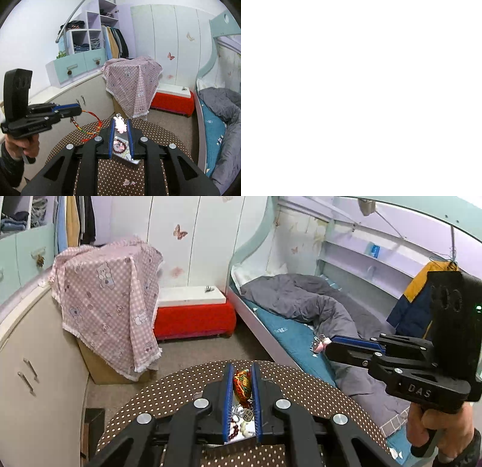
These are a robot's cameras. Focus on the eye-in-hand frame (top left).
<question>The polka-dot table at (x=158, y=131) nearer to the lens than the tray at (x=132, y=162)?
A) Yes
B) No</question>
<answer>B</answer>
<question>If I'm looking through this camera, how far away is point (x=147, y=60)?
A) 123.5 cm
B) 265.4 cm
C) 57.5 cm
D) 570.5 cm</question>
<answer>A</answer>
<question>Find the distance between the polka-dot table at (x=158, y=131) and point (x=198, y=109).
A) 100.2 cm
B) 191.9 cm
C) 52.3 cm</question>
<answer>A</answer>
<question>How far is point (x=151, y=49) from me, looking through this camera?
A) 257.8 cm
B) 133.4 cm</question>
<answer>B</answer>
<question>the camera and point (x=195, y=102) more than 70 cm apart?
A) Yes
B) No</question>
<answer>A</answer>
